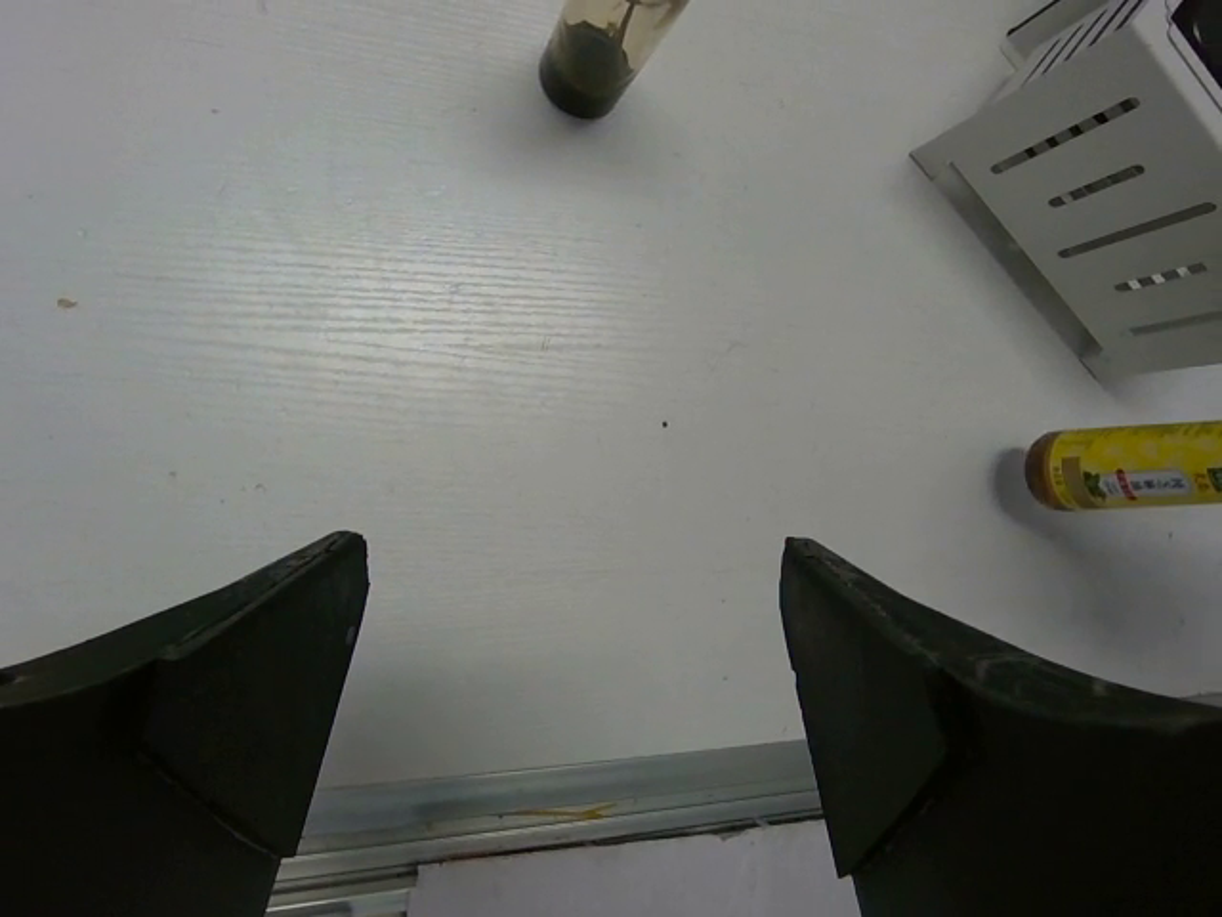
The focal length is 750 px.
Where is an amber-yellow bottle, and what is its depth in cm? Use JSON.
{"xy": [1127, 469], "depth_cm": 37.1}
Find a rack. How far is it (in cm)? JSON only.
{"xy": [1108, 211], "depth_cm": 37.2}
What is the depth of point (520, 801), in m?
0.354
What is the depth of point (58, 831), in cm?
6.6
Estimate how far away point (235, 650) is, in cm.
9.8
